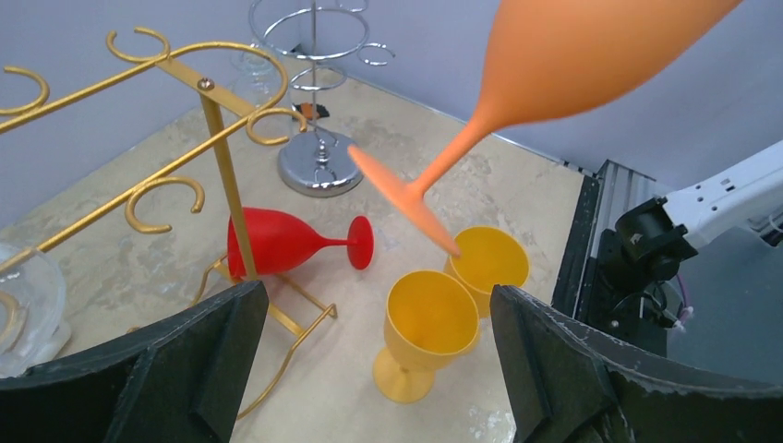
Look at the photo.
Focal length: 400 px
**Question:** how far the gold rack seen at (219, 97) from gripper fingers
Reply in plain English.
**Answer:** Distance from the fingertips to the gold rack: 7 inches.

